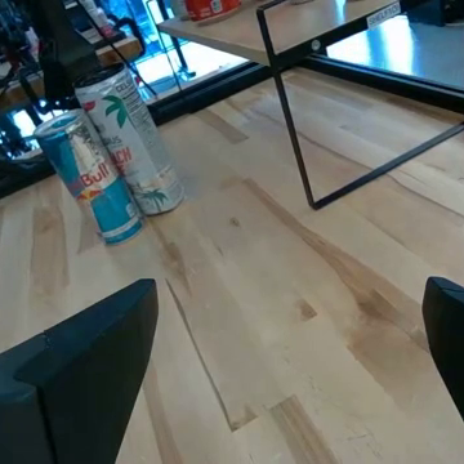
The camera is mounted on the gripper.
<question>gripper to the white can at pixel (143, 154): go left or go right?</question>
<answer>Left.</answer>
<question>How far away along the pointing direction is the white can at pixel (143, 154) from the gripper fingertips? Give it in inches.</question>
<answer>13.6 in ahead.</answer>
